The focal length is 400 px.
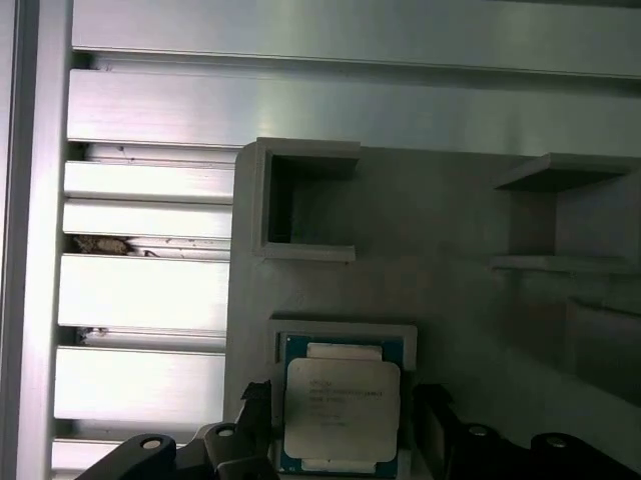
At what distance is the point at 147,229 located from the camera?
0.17 metres

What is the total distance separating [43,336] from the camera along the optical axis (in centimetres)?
16.8

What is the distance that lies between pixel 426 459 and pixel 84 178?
0.568 feet

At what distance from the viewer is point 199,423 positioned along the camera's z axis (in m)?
0.17

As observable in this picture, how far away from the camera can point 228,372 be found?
6.36 inches

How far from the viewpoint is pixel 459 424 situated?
0.12m

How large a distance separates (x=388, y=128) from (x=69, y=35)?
143 millimetres

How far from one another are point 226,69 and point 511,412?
0.19 m

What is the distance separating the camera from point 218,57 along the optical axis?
16.9cm

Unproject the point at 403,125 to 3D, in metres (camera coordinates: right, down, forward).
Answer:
(0.035, -0.051, 0.169)

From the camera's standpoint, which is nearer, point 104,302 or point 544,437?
point 544,437

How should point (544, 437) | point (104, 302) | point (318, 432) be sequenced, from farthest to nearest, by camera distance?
point (104, 302) > point (318, 432) > point (544, 437)

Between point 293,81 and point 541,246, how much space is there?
0.12 meters

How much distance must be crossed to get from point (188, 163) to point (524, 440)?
0.606 ft

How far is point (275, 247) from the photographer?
0.409 feet

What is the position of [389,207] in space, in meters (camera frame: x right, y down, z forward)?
(0.028, -0.015, 0.163)

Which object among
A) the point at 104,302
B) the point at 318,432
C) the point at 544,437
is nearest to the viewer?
the point at 544,437

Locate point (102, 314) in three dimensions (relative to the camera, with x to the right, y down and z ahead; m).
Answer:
(-0.093, 0.030, 0.169)

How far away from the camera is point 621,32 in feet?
0.56

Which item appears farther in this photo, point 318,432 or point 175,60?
point 175,60

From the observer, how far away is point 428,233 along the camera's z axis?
16.3cm

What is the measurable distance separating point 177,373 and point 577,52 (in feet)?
0.73
